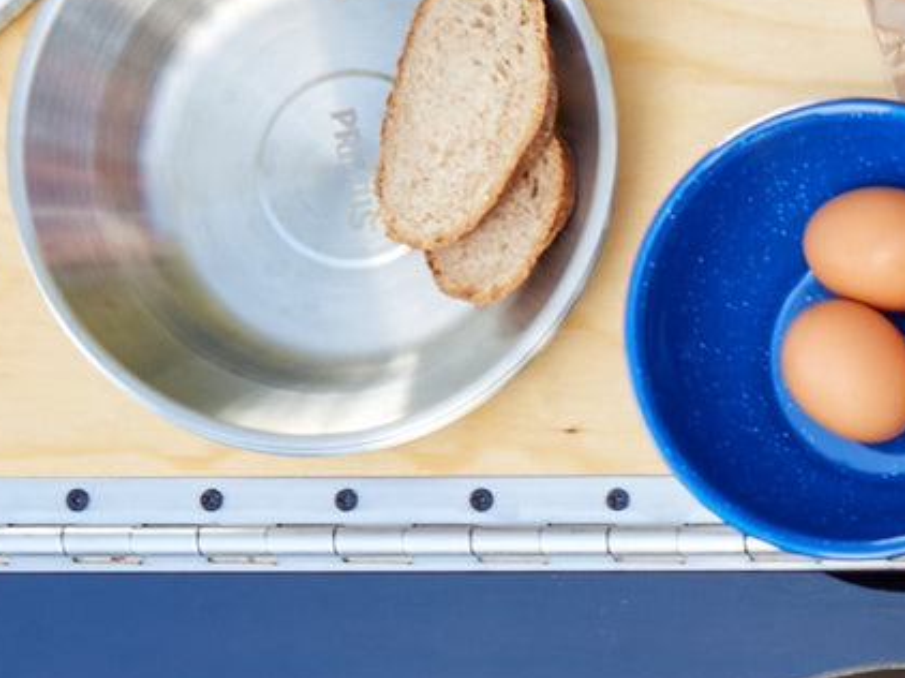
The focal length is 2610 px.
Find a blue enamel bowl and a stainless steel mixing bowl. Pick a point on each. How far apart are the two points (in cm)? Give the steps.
Blue enamel bowl: pixel (764, 286), depth ≈ 90.6 cm
Stainless steel mixing bowl: pixel (277, 146), depth ≈ 92.0 cm
Difference in the image plane ≈ 17.9 cm
Depth difference = 92.0 - 90.6 = 1.4 cm
Straight-line distance = √(difference in the image plane² + depth difference²) = √(17.9² + 1.4²) = 18.0 cm
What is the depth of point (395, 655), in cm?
92.9
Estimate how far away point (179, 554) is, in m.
0.932
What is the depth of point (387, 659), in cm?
92.9
